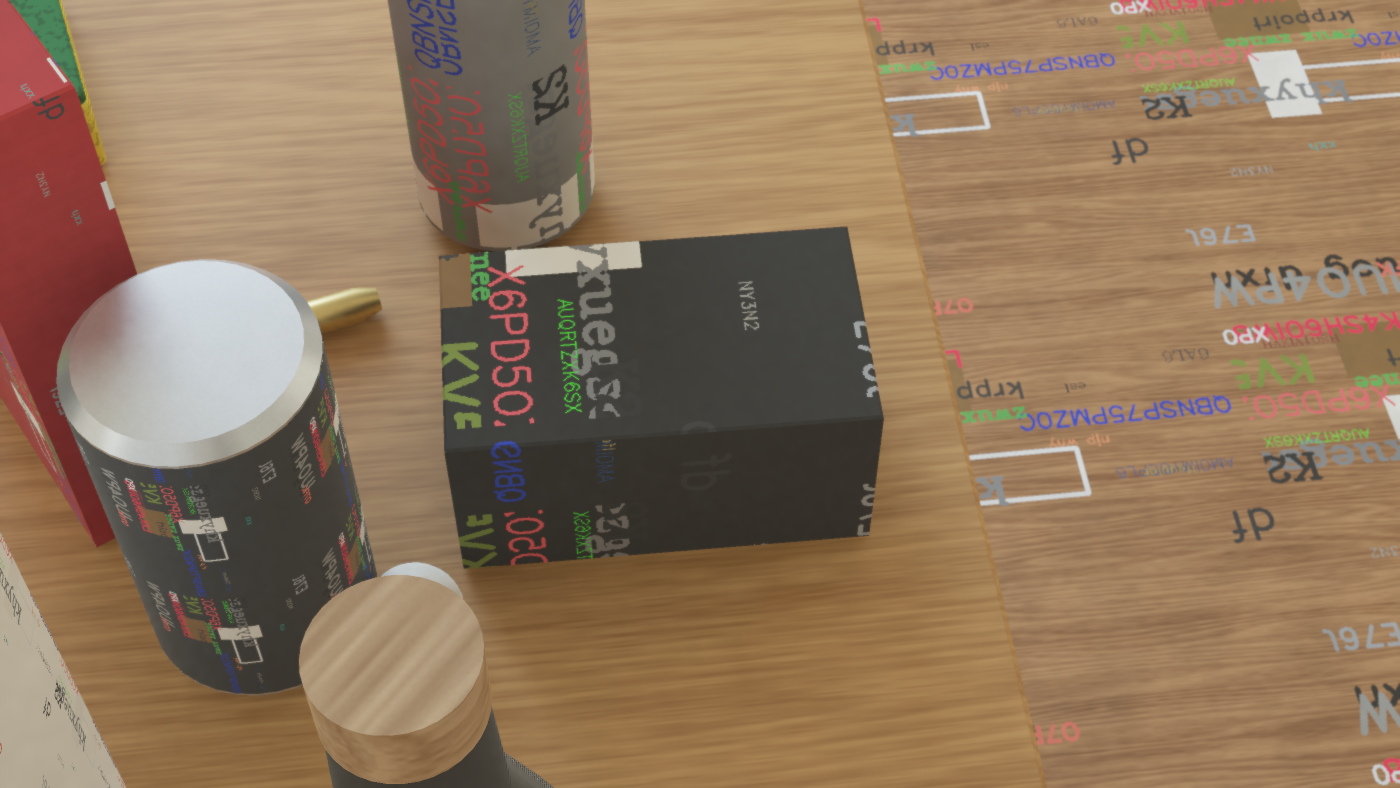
Query: need distance the can near x=218, y=464 to the box near x=657, y=396
Result: around 5.3 inches
Query: what depth is the box near x=657, y=396 at
Result: around 22.7 inches
Query: The can near x=218, y=464 — depth?
Result: around 19.5 inches
Query: Could you figure out which of the spot at x=1243, y=356 and the spot at x=111, y=222 is farther away?
Result: the spot at x=1243, y=356
Query: The spot at x=1264, y=639 or the spot at x=594, y=9: which one is nearer the camera?
Result: the spot at x=594, y=9
Query: Tell me the distance between the spot at x=1264, y=639 and the spot at x=542, y=330.
Result: around 39.5 inches
